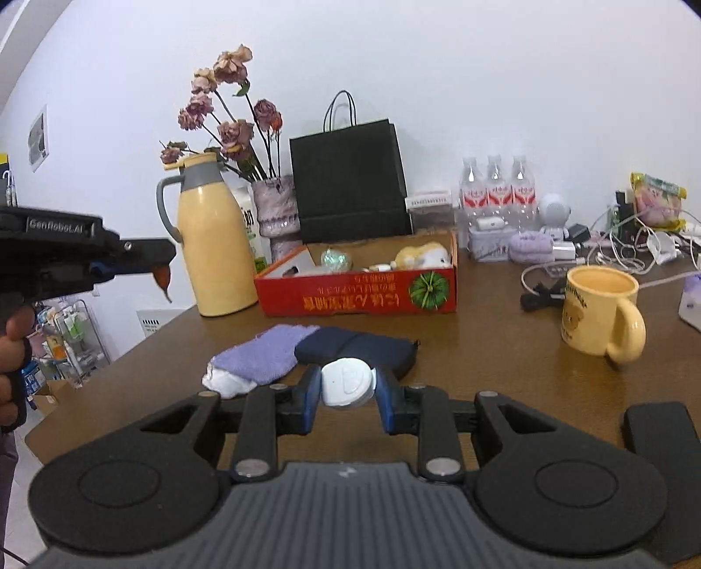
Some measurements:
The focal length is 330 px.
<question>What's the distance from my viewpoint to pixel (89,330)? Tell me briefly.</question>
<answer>Along the camera's viewing axis, pixel (89,330) is 1412 millimeters out.</answer>
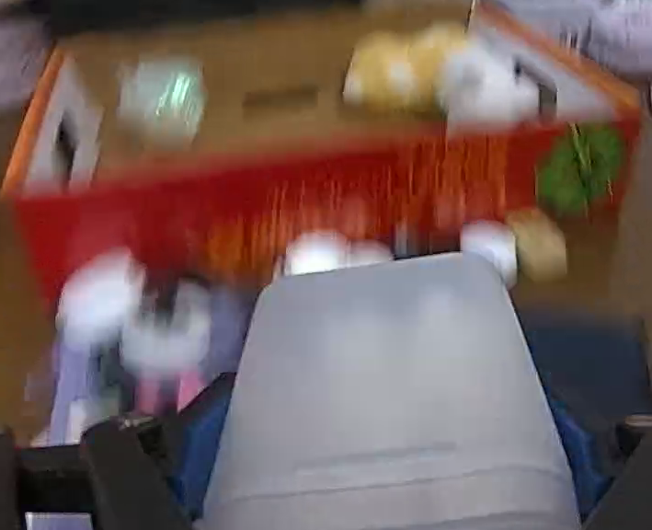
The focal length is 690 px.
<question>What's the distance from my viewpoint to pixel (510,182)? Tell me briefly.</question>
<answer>Along the camera's viewing axis, pixel (510,182) is 343 millimeters out.</answer>
